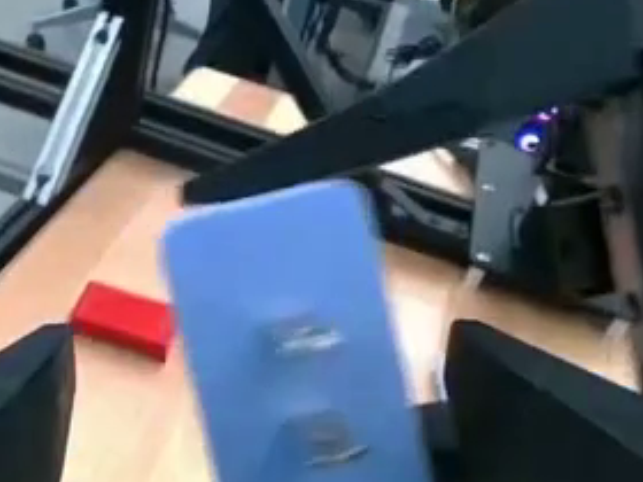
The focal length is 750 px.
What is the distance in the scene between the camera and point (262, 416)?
10.4 centimetres

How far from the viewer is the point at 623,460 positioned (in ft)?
0.246

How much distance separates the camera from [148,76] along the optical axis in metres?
0.606

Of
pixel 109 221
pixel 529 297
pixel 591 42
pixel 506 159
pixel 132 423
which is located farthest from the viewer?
pixel 506 159

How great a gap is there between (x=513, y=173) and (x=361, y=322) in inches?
23.51

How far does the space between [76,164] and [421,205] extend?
0.278 metres

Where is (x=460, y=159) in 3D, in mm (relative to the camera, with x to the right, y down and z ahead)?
(125, -76, 720)

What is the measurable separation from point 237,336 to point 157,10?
503 millimetres

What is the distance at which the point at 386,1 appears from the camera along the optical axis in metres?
3.162

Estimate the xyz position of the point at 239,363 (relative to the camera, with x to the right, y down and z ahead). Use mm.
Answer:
(-12, 17, 103)

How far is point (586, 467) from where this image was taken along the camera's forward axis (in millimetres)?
80

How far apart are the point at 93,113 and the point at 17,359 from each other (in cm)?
50.5

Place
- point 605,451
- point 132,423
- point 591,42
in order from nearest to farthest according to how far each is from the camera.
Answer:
point 605,451 → point 591,42 → point 132,423

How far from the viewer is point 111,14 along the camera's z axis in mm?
542

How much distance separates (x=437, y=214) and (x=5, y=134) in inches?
68.30

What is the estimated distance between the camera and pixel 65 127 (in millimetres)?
528

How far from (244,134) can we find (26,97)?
0.618 ft

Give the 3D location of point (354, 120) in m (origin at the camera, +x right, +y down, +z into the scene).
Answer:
(0.005, -0.021, 0.135)

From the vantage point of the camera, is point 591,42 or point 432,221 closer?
point 591,42

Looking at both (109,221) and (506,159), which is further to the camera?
(506,159)

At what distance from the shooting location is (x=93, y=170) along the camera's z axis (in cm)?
56.6

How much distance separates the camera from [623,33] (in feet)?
0.429

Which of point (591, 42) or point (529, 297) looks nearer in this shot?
point (591, 42)
